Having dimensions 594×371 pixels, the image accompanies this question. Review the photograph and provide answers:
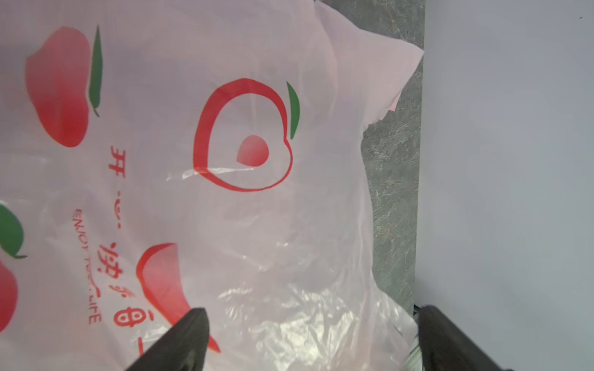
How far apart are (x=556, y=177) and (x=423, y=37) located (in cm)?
31.3

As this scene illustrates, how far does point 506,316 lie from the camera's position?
1.532 feet

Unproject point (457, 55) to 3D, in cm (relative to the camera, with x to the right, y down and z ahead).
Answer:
(28.4, -21.6, 42.3)

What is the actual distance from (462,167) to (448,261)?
0.644 feet

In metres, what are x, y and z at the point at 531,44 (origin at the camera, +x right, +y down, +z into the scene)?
(0.354, -0.199, 0.355)

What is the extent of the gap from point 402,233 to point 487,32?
353mm

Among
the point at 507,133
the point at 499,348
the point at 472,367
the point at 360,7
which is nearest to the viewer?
the point at 472,367

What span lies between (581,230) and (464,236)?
0.163m

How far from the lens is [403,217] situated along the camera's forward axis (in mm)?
482

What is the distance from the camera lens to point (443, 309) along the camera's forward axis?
55.4 centimetres

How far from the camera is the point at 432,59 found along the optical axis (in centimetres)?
45.1

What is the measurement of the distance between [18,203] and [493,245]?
63.9 cm

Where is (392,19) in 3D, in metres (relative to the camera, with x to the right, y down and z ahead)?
(0.154, -0.251, 0.386)

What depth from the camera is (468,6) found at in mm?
396

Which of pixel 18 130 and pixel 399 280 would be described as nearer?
pixel 18 130

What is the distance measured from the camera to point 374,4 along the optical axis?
0.355 metres

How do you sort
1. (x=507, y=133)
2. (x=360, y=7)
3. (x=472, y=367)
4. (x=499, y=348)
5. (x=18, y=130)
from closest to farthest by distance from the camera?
1. (x=472, y=367)
2. (x=18, y=130)
3. (x=360, y=7)
4. (x=507, y=133)
5. (x=499, y=348)

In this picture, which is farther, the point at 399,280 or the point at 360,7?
the point at 399,280

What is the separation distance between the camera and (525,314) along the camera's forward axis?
1.460 ft

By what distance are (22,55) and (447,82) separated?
0.544 metres

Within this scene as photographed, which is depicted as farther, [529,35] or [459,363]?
[529,35]

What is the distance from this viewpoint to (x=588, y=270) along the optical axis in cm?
37.3

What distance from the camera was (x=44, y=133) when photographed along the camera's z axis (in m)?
0.177
